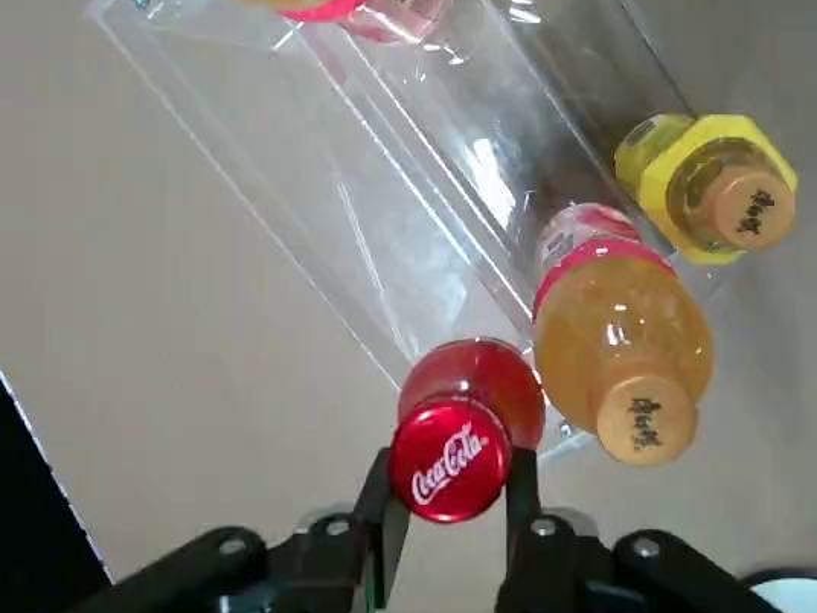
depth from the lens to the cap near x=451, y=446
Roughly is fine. 13 cm
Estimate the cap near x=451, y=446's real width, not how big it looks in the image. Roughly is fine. 3 cm
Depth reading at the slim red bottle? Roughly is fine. 14 cm
